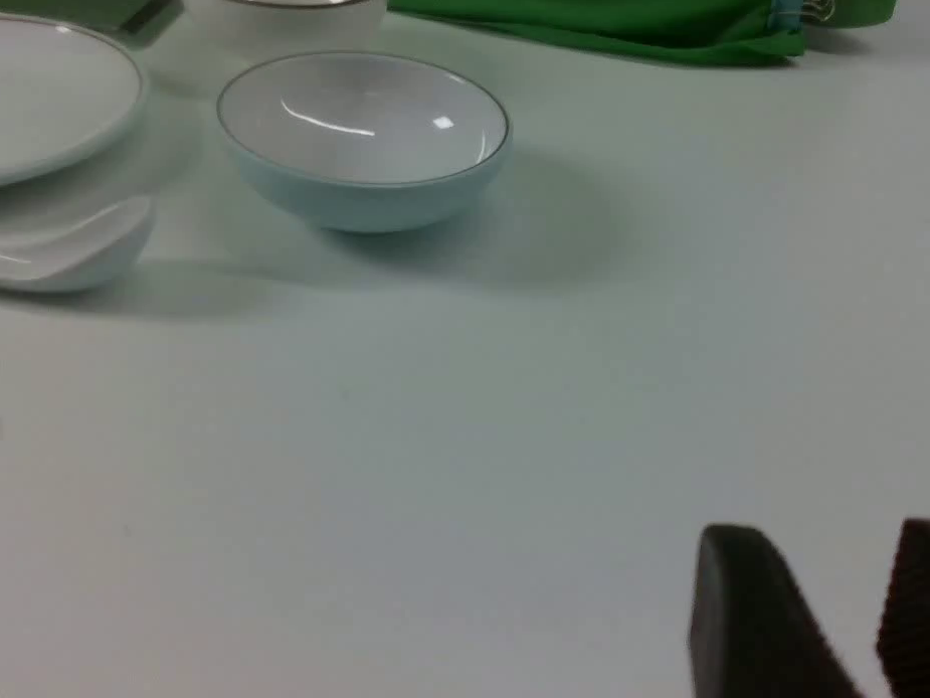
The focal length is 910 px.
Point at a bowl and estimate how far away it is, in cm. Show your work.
Location: (273, 15)
Edge pixels: (191, 17), (381, 17)
Size in pixels = 381 - 191 = 190 px
Actual size ≈ 9.7 cm
Distance from the camera = focal length · actual size / size in pixels = 910 · 9.7 / 190 = 46.5 cm
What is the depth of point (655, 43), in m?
0.605
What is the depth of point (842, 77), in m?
0.603
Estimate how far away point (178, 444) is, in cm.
29.5
